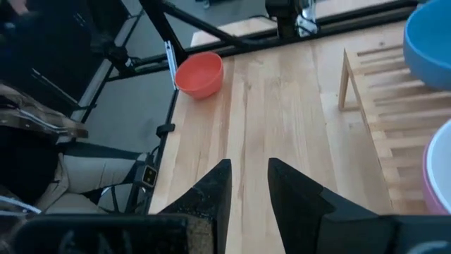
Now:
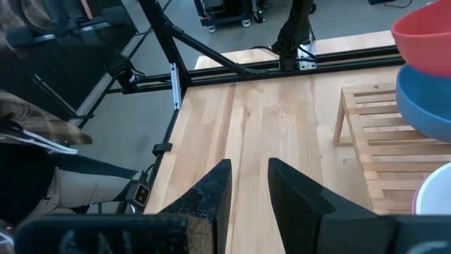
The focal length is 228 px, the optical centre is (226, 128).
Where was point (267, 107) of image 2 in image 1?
[268, 78]
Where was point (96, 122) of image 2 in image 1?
[100, 111]
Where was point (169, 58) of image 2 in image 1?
[163, 37]
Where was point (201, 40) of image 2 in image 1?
[196, 15]
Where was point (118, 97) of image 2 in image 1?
[118, 84]
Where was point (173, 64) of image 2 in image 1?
[168, 42]
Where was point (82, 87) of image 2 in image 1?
[80, 77]
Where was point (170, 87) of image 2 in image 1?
[167, 67]
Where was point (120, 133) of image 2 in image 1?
[125, 120]
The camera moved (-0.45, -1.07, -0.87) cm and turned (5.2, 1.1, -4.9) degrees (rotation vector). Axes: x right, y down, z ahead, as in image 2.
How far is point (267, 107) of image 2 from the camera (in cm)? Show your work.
In image 1: (268, 78)
Lens distortion: small
Without the rotation = (268, 78) rotated by (-5.2, -1.1, 4.9) degrees = (266, 103)
Disparity in y = 103 − 107 = -4 px, too small to triangulate
Estimated depth ≈ 67.4 cm
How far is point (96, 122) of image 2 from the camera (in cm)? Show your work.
In image 1: (100, 111)
Lens distortion: small
Without the rotation = (100, 111) rotated by (-5.2, -1.1, 4.9) degrees = (96, 121)
Disparity in y = 121 − 122 = -1 px, too small to triangulate
Estimated depth ≈ 230.9 cm
